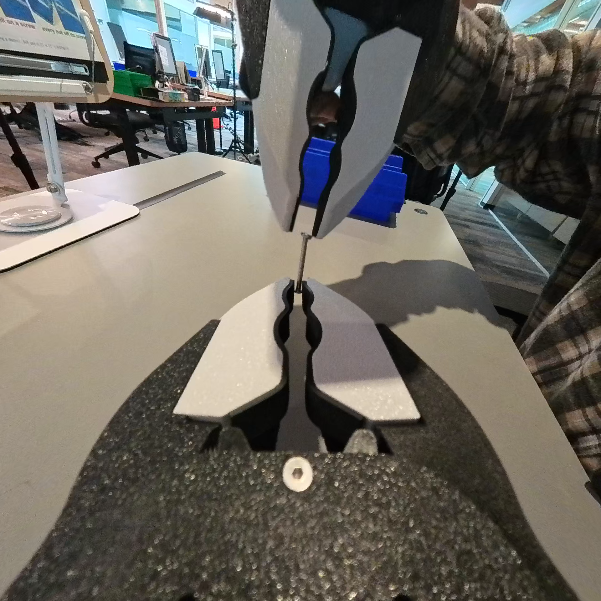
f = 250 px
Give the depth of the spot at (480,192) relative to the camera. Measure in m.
The camera sees the spot at (480,192) at a depth of 4.366 m.

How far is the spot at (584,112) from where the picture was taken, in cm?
Seen from the camera, the spot at (584,112) lies at a depth of 24.4 cm.

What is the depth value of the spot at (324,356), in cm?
Looking through the camera, the spot at (324,356) is about 8.1 cm away.

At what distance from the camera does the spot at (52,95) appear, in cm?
Seen from the camera, the spot at (52,95) lies at a depth of 29.2 cm.

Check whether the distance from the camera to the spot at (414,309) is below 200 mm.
no

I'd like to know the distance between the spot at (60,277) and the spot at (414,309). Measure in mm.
The spot at (414,309) lies at a distance from the spot at (60,277) of about 419 mm.

